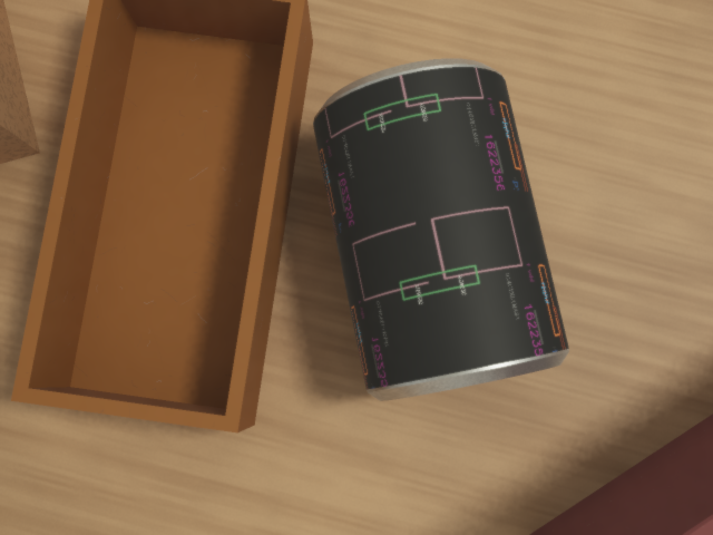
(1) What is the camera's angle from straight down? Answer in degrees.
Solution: 8
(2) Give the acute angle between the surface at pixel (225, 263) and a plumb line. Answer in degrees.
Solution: 90
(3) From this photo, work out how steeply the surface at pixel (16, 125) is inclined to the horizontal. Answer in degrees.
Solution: 90
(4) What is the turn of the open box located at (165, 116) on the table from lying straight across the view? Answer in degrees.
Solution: 82
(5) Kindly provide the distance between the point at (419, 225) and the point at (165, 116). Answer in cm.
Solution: 13.6
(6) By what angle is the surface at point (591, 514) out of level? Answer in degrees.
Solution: 90
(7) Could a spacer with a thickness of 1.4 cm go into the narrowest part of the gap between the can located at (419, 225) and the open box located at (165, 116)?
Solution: No
